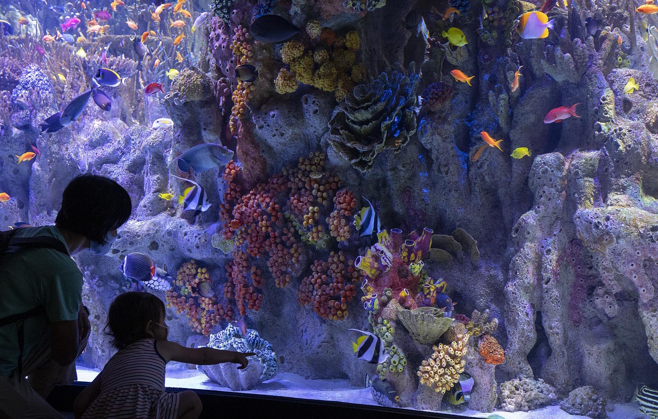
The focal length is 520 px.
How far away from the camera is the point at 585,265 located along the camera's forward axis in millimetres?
5801

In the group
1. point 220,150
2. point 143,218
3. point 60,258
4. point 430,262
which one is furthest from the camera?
point 143,218

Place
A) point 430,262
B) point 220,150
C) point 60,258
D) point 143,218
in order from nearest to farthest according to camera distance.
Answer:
point 60,258 < point 220,150 < point 430,262 < point 143,218

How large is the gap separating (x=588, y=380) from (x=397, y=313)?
2.36 meters

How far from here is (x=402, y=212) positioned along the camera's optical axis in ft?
19.8

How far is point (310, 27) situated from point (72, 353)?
13.2 feet

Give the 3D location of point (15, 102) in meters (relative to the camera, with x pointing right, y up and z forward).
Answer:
(-5.81, 1.98, 9.53)

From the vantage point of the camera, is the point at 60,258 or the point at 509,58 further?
the point at 509,58

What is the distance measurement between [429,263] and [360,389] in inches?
65.8

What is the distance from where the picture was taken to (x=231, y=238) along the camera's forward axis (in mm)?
6205

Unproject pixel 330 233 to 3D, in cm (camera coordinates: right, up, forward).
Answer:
(2, -27, 568)

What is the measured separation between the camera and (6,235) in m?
2.15

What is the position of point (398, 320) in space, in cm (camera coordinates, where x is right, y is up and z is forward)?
(69, -112, 519)

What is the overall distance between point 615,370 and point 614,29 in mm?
4255

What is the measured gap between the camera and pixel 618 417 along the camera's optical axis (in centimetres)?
532

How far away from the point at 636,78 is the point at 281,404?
5930 mm

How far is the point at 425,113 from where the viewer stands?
5966 mm

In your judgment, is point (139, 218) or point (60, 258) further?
point (139, 218)

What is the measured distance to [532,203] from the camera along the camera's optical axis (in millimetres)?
6092

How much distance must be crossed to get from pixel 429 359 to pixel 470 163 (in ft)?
7.84

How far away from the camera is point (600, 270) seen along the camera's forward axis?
5634 mm

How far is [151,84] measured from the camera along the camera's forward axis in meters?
7.41

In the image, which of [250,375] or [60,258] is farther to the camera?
[250,375]
